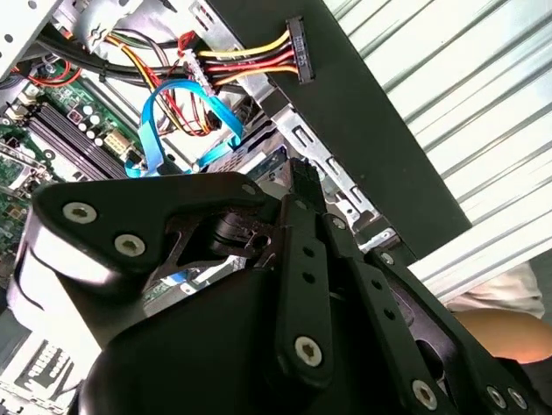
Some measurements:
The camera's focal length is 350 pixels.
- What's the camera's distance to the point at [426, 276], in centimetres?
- Close to 44.8cm.
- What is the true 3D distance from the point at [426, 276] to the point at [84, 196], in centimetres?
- 45.0cm or so.
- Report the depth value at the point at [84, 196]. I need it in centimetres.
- The camera is 7.7cm from the point at [84, 196].
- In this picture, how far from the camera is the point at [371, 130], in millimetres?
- Looks like 168mm.
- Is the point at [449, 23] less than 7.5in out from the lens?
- no
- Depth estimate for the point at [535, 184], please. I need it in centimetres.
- That's 38.2cm.
